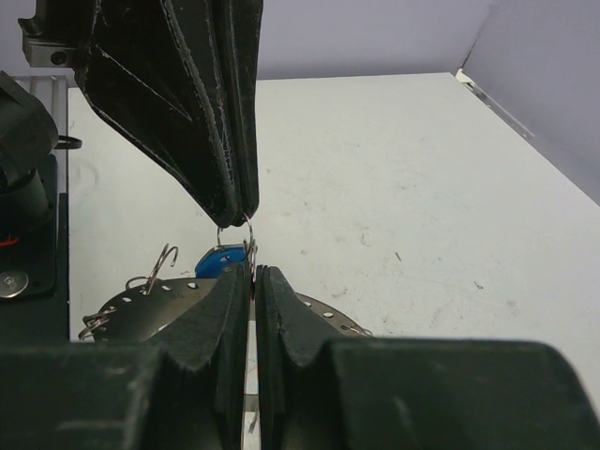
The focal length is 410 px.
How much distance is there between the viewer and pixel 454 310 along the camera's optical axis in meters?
0.44

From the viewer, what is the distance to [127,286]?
0.38 meters

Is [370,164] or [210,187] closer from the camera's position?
[210,187]

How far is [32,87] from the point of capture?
0.55 metres

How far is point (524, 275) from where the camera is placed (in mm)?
496

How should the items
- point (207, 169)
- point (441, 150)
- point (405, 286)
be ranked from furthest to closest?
point (441, 150) > point (405, 286) > point (207, 169)

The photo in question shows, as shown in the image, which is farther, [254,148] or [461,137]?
[461,137]

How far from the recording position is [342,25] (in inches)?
27.28

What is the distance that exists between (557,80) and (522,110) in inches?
2.98

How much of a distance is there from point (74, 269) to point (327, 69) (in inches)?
22.21

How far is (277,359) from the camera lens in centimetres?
7.4

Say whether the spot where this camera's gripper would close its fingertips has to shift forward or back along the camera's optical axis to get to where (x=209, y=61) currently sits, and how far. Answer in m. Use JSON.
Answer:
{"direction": "back", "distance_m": 0.023}

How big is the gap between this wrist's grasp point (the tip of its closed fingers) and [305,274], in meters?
0.28

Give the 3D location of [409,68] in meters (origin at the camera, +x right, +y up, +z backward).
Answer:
(0.212, 0.306, -0.818)

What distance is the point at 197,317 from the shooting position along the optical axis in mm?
92

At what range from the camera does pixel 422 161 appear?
613mm

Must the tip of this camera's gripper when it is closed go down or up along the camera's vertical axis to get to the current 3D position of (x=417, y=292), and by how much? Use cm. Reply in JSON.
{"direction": "down", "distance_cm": 5.4}

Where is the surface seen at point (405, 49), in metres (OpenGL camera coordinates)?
(0.196, 0.329, -0.780)

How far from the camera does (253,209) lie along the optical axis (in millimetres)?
147

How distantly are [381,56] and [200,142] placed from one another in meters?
0.72

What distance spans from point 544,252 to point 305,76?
0.47 m

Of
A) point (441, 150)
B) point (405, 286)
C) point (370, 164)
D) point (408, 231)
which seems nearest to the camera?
point (405, 286)

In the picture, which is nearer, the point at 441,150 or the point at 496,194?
the point at 496,194

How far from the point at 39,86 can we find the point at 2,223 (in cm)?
30.1

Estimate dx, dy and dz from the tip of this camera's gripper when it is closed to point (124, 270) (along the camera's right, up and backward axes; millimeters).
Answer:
(-156, -27, -238)

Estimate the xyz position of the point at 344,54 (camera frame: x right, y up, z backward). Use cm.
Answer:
(7.9, 30.6, -74.0)

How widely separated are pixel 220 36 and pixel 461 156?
1.908 ft
